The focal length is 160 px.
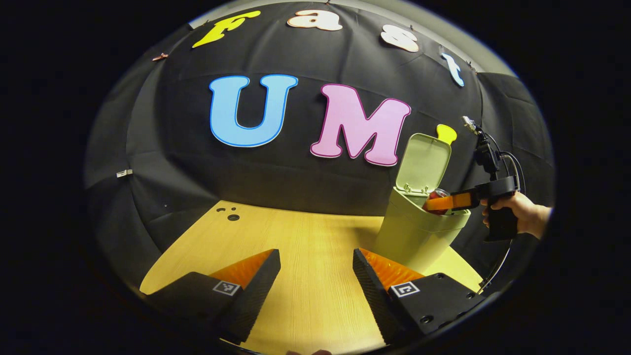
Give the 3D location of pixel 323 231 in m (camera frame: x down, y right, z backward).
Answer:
(0.222, 0.031, -0.597)

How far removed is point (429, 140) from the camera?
0.368 meters

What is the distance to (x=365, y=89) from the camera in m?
0.449

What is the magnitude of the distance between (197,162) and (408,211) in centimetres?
75.0

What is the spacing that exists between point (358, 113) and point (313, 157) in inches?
9.47

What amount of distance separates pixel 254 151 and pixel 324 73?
0.402 metres

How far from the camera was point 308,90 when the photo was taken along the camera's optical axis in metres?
0.443

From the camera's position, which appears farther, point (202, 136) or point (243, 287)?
point (202, 136)

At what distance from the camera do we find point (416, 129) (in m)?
0.523

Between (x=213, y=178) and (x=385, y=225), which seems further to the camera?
(x=213, y=178)

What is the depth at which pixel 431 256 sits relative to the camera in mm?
310

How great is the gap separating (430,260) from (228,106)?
85.8cm

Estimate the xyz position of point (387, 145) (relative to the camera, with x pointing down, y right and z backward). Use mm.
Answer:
(-158, 268, -533)

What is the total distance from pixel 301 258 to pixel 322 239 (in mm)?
128

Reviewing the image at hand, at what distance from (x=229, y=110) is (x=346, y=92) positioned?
1.337ft

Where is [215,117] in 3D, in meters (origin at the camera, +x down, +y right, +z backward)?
(-0.264, -0.359, -0.438)

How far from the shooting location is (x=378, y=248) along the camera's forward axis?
0.445 meters

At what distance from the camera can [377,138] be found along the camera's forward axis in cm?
52.5

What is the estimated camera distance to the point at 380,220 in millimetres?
724

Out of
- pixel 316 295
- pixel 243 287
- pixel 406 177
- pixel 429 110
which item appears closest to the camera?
pixel 243 287

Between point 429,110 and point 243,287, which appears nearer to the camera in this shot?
point 243,287

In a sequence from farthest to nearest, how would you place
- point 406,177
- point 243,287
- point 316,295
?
1. point 406,177
2. point 316,295
3. point 243,287

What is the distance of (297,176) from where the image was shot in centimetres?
59.1
